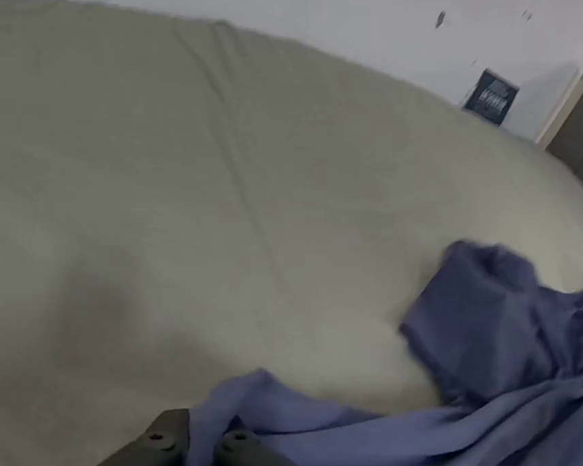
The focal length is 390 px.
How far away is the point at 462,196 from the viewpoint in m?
0.548

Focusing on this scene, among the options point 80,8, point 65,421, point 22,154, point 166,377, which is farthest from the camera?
point 80,8

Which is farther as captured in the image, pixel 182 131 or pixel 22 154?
pixel 182 131

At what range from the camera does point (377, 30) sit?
2.941ft

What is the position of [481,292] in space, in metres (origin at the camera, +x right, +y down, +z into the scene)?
(0.176, 0.051, 0.333)

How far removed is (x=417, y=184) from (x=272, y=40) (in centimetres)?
46.4

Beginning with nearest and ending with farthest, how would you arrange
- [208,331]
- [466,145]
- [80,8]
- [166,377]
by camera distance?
[166,377], [208,331], [80,8], [466,145]

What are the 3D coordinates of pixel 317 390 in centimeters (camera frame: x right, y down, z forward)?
(2.0, 10.2, 24.2)

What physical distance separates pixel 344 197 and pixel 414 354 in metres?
0.178

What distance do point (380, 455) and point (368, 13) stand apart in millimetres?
952

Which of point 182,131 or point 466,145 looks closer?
point 182,131

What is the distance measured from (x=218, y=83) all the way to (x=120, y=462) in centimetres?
50.0

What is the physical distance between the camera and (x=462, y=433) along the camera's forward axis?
0.214m

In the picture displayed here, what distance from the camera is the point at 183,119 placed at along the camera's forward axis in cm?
39.7

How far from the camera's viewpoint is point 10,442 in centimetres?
14.0

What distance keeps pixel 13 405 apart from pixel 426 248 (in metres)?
0.392

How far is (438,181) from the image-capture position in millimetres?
545

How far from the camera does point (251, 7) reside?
31.38 inches

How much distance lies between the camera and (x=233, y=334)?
0.244 m

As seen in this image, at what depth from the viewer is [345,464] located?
173mm

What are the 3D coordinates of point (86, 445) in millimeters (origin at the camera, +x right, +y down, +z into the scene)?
(-100, 112, 159)

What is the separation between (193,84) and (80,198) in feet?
0.873
